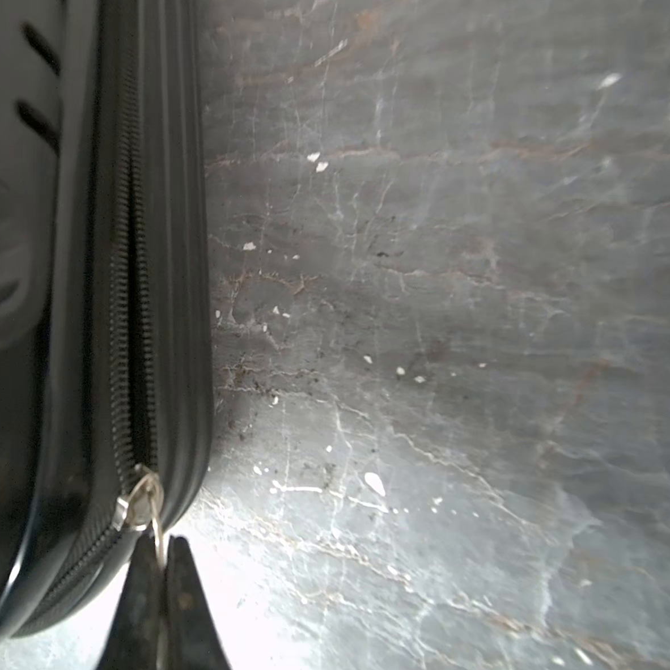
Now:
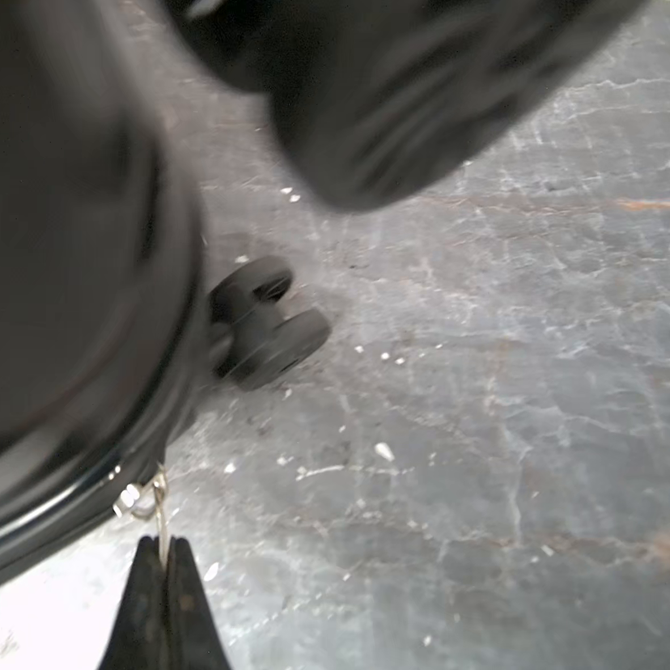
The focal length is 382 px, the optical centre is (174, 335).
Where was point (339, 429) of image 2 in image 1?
[326, 448]
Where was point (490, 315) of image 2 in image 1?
[581, 327]
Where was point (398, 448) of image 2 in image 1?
[392, 483]
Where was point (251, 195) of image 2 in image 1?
[272, 168]
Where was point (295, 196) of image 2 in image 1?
[322, 164]
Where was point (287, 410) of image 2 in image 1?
[271, 418]
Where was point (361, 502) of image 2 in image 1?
[336, 532]
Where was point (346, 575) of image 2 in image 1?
[304, 600]
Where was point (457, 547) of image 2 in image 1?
[444, 612]
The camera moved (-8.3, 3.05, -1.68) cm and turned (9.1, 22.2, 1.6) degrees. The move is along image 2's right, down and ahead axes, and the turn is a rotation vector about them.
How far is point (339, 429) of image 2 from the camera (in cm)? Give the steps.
Same point in image 1: (326, 448)
Lens distortion: small, but non-square pixels can throw off triangulation
Depth by eye ≈ 19.5 cm
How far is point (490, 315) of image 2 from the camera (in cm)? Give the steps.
Same point in image 1: (581, 327)
Lens distortion: small
With the camera's turn undone = (581, 327) rotated by (-9.1, -22.2, -1.6) degrees = (351, 376)
Shift in x = 351 - 490 = -139 px
Pixels from centre = 351 - 174 = 177 px
Depth = (focal length · move right - pixels from centre · move ahead) / shift = (382 · (-8.3) - 177 · (-1.68)) / (-139) = (-3170.6 - (-297.36)) / (-139) = -2873.24 / (-139) = 20.7 cm
